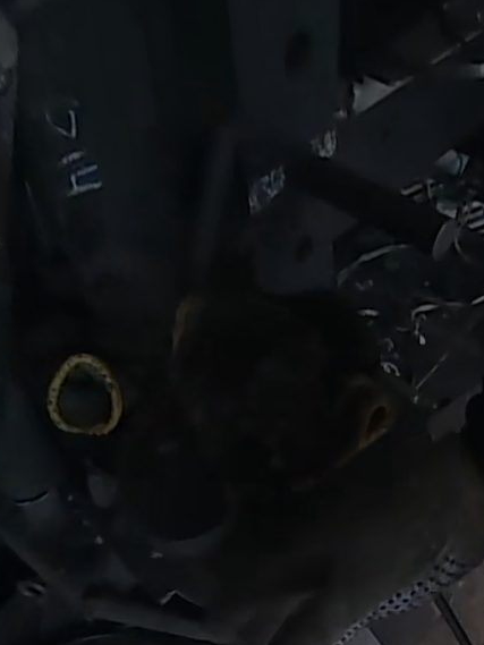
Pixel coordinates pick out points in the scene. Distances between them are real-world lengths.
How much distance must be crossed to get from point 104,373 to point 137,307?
0.278 ft

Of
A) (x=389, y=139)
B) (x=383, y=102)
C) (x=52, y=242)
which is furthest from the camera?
(x=389, y=139)

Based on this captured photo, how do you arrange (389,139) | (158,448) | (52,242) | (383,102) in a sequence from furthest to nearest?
(389,139) > (383,102) > (52,242) > (158,448)

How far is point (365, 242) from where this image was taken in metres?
1.275

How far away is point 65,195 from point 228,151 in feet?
0.433

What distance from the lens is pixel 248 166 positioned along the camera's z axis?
0.605 metres

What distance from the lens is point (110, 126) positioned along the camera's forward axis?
57.0 cm

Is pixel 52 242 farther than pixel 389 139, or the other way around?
pixel 389 139

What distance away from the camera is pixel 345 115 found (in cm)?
68.8

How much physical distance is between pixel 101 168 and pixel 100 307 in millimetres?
109

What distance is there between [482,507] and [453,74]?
47.5 centimetres

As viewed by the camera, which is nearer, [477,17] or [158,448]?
[158,448]

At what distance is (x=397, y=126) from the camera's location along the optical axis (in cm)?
78.9

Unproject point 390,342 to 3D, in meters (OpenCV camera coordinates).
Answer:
(0.263, 0.038, 1.166)

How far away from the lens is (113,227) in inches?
23.62

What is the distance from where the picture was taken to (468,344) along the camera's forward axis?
3.765ft

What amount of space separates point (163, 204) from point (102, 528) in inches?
10.90

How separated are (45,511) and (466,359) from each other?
803 mm

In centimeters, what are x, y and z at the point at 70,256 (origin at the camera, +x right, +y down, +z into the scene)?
(-13.7, -4.7, 60.8)

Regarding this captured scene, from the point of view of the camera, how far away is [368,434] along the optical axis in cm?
40.4

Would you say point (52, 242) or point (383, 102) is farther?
point (383, 102)

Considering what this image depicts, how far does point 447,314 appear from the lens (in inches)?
47.80

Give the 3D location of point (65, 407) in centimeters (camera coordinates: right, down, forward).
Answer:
(-14.2, 7.4, 57.2)
